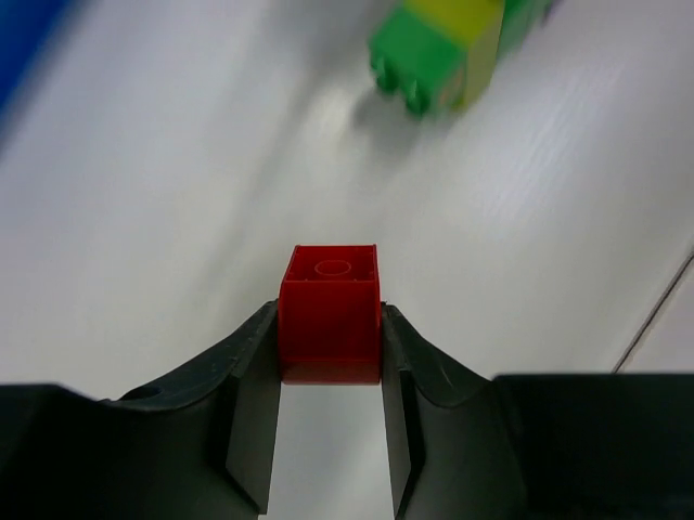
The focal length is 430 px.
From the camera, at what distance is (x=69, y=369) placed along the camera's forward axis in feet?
0.80

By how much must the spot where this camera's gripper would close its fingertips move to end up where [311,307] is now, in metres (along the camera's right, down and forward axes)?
(-0.005, -0.005, -0.024)

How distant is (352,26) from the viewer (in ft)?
0.71

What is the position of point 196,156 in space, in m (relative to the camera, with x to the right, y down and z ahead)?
(-0.081, -0.055, 0.224)

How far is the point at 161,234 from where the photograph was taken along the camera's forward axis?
230mm

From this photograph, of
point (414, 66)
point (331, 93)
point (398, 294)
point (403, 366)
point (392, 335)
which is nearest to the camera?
point (403, 366)

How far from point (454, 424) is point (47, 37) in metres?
0.26

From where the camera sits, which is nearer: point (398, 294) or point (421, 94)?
point (421, 94)

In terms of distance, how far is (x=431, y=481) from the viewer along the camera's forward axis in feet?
0.21

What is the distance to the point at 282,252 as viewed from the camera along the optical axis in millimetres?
237

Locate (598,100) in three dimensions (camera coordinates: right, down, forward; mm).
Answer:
(135, -88, 230)

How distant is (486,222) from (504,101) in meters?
0.07

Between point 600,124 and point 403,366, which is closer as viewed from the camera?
point 403,366

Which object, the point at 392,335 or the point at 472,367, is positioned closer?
the point at 392,335

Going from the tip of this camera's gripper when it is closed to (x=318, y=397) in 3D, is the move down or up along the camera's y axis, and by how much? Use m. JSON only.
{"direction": "down", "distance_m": 0.064}

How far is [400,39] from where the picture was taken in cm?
14.5

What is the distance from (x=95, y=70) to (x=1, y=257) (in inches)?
4.43

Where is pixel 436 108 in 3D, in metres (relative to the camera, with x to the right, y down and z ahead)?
(0.031, -0.056, 0.156)

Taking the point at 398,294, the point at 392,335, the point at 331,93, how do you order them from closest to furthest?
the point at 392,335 < the point at 331,93 < the point at 398,294

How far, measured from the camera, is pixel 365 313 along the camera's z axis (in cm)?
12.5

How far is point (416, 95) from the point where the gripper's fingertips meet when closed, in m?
0.08

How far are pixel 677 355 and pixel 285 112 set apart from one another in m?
0.27

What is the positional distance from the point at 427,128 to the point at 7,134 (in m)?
0.22

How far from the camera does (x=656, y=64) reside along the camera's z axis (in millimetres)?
228

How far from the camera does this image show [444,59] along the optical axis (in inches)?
5.67

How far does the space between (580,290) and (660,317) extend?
0.05 metres

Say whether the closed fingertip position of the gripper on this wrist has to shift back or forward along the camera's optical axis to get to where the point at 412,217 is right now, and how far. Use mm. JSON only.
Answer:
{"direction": "forward", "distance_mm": 88}
